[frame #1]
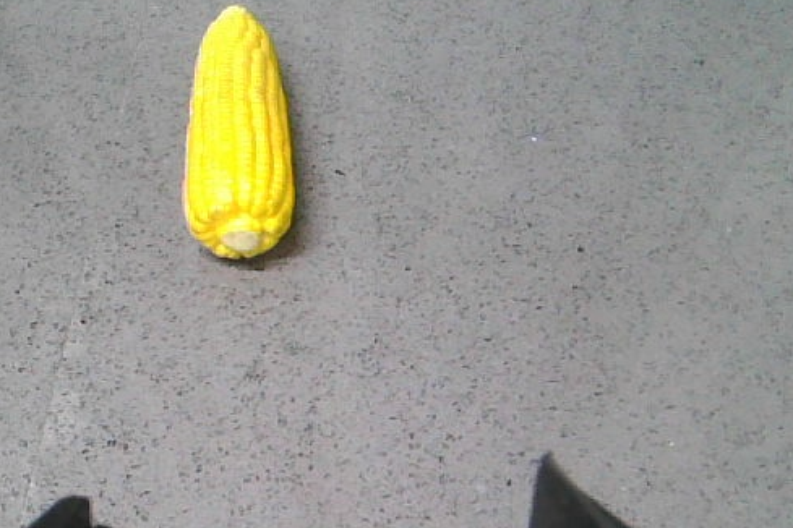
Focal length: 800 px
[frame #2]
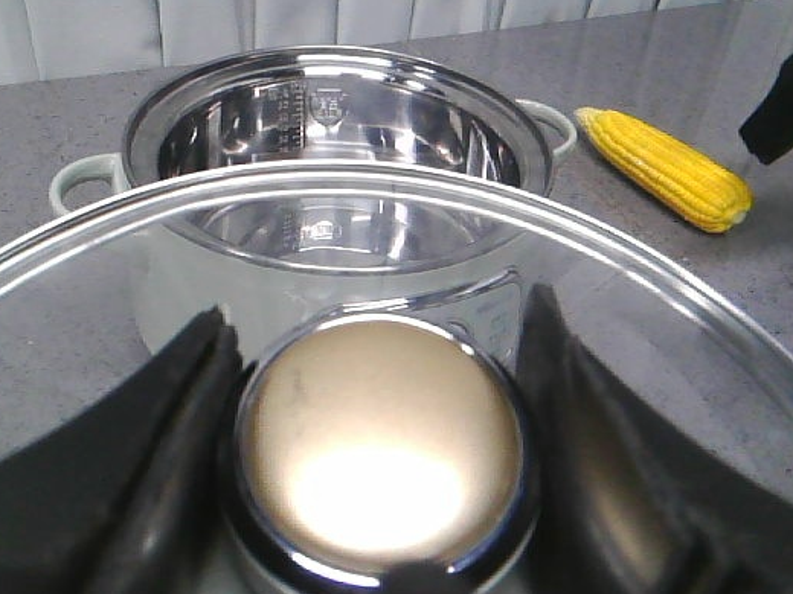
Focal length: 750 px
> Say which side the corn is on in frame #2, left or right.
right
